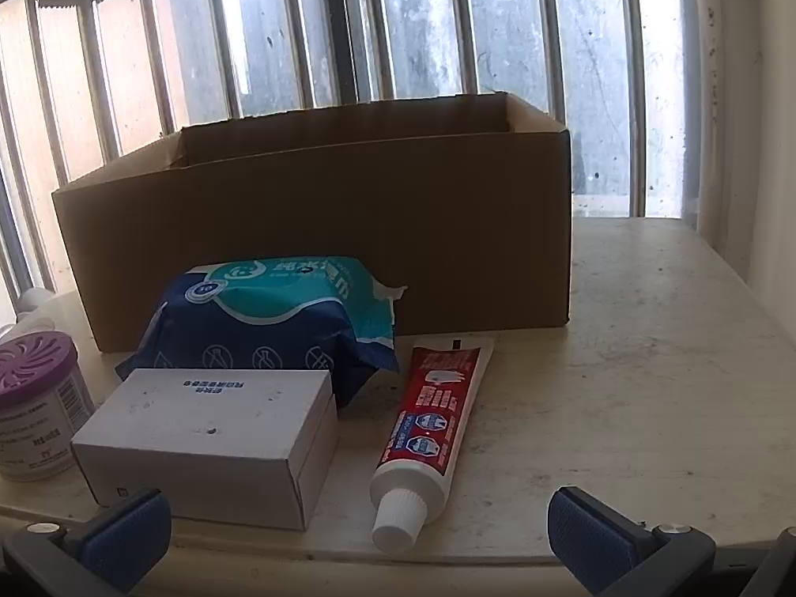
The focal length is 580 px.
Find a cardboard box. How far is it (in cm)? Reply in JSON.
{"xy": [451, 195], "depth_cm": 29.1}
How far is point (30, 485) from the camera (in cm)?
23.5
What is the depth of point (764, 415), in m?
0.23
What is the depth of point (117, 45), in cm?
83.4
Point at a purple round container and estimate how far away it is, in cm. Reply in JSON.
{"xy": [25, 395], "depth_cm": 22.6}
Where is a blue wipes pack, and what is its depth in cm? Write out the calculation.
Location: (271, 313)
Opposite edges: (157, 307), (392, 338)
Size in pixels = √((392 - 157)² + (338 - 307)²) = 237 px
True size ≈ 11.3 cm
Depth = focal length × true size / size in pixels = 580 × 11.3 / 237 = 27.7 cm
